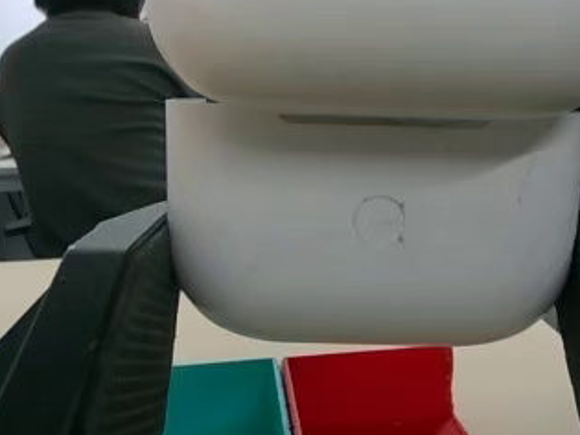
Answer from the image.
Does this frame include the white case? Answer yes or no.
yes

